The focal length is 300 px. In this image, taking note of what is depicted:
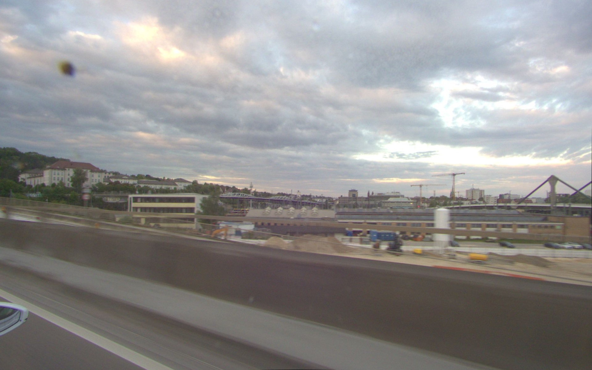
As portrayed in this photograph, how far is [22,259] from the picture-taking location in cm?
599

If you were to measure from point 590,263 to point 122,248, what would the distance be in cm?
8899

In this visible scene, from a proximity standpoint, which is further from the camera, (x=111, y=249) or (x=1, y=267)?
(x=1, y=267)

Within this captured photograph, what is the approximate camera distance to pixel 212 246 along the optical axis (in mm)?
21040

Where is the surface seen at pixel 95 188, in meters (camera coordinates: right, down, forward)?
(-19.89, -0.19, 29.98)

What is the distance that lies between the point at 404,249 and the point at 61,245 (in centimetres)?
7307

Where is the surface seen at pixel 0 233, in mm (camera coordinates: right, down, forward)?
(-7916, 1108, 8085)

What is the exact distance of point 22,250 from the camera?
6.74 m

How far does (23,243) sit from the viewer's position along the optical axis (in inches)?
281

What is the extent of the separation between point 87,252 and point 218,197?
250ft

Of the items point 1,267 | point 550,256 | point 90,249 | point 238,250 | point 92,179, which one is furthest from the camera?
point 550,256

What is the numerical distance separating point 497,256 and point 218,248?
62647 mm

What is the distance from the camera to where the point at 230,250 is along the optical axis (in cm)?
2020

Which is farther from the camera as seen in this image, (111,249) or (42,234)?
(42,234)

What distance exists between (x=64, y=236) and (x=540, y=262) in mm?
74835

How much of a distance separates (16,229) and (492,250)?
8633 cm

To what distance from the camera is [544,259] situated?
64.3 m

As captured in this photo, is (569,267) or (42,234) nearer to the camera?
(42,234)

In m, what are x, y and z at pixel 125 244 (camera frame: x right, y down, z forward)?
(-2.86, 0.86, 5.04)

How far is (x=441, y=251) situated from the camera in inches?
2477

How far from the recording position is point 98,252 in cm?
540

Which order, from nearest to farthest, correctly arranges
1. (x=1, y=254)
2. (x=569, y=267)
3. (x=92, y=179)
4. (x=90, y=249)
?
(x=90, y=249)
(x=1, y=254)
(x=92, y=179)
(x=569, y=267)

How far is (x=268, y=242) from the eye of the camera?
22308 millimetres
